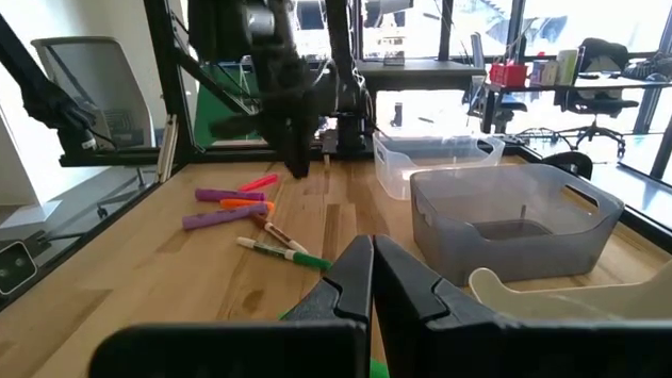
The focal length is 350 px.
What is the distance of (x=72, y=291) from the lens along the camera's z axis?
0.373 metres

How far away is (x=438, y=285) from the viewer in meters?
0.071

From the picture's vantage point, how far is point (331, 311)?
0.061 meters

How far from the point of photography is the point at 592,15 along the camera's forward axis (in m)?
3.113

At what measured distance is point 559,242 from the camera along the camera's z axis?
1.104 ft

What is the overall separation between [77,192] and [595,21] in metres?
4.864

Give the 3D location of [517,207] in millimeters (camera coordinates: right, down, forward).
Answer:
(250, 25, 470)

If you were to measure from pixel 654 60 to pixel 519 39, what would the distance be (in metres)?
1.062

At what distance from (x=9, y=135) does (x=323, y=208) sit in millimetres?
3050

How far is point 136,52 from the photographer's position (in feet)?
10.066

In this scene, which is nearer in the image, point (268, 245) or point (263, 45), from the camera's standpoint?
point (263, 45)

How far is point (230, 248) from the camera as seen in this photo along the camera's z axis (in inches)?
17.44

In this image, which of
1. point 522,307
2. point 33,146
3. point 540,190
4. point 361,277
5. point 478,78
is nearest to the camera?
point 361,277

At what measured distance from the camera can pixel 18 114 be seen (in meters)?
2.544

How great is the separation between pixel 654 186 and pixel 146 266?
3.565 m

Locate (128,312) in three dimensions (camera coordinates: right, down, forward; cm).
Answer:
(-20.4, 12.2, 34.1)

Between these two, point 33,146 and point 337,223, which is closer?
point 337,223

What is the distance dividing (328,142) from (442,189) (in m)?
0.387

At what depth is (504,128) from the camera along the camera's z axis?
3.147 metres

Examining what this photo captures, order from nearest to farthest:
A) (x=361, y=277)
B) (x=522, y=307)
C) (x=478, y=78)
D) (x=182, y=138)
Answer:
(x=361, y=277) < (x=522, y=307) < (x=182, y=138) < (x=478, y=78)

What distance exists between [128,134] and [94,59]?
44.2 cm

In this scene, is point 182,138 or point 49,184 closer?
point 182,138

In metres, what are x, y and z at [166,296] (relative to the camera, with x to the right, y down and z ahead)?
(-0.176, 0.112, 0.360)
